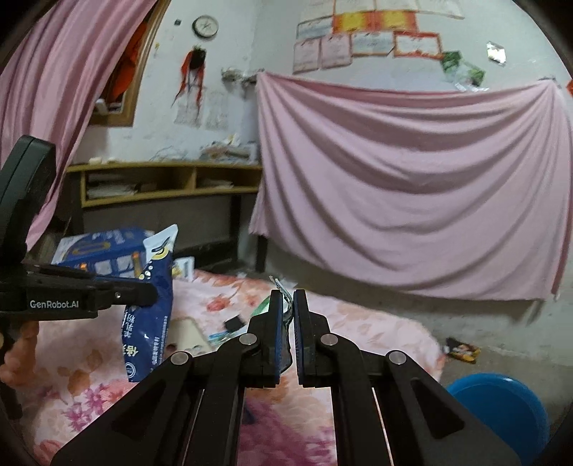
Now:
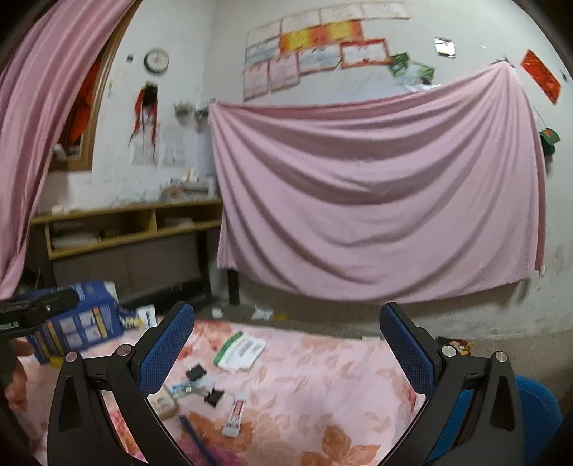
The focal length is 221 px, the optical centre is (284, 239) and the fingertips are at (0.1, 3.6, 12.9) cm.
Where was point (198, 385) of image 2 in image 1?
[235, 336]
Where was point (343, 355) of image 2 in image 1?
[375, 325]
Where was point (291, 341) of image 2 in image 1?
[327, 305]
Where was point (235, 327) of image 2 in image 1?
[274, 287]
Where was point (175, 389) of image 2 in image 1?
[212, 337]
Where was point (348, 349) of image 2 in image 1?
[379, 321]
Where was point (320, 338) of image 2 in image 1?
[354, 307]
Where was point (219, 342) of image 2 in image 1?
[257, 298]
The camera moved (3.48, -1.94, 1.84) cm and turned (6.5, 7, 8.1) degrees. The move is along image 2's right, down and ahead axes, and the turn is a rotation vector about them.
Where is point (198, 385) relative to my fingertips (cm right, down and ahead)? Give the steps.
In image 1: (235, 336)
Lens distortion: too large to triangulate
Depth ≈ 21.1 cm
Right of the camera ≈ -10.5 cm
Down from the camera ≈ 17.9 cm
Offset = (right, down, depth) − fingertips = (-10.5, 17.9, 21.1) − (0.1, 3.6, 12.9) = (-10.6, 14.3, 8.2) cm
Would the fingertips close on that exact spot? no
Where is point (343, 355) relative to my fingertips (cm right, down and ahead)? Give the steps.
In image 1: (375, 325)
Lens distortion: too large to triangulate
Depth ≈ 26.4 cm
Right of the camera ≈ 8.2 cm
Down from the camera ≈ 15.9 cm
Offset = (right, down, depth) − fingertips = (8.2, 15.9, 26.4) − (0.1, 3.6, 12.9) = (8.1, 12.3, 13.5) cm
Would the fingertips close on that exact spot? no
